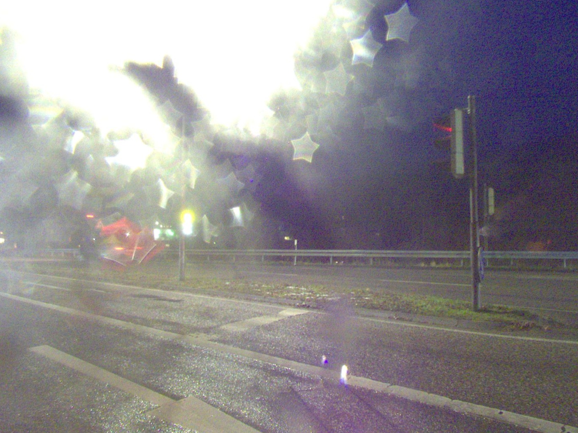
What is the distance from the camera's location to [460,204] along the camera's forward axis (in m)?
65.1

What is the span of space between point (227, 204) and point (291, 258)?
2146 cm

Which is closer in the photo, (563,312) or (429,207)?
(563,312)

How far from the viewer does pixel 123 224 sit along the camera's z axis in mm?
32178

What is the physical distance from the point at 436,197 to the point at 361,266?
21.6 feet

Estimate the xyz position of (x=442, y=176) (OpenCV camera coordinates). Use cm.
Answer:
(270, -69, 750)

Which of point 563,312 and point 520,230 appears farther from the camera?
point 520,230

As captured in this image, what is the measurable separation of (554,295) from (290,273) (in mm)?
9162

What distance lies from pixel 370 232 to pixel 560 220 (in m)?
9.90

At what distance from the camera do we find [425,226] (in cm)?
2455

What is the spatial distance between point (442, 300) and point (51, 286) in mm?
10880

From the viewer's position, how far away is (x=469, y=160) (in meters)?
7.31

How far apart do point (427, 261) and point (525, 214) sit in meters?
7.59

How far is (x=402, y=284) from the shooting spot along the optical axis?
12.0 meters

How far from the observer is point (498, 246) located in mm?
20846

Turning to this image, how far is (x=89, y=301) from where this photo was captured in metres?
9.11

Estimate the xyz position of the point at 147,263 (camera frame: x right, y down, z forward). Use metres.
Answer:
(-8.17, 2.63, 23.51)

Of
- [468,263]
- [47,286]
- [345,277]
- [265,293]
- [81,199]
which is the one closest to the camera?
[265,293]

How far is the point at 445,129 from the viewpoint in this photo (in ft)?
25.1

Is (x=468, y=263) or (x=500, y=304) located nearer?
(x=500, y=304)

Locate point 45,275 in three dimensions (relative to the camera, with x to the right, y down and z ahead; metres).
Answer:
(-9.49, 2.26, 15.69)

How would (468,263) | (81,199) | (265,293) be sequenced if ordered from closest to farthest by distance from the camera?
(265,293)
(468,263)
(81,199)

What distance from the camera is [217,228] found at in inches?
3099
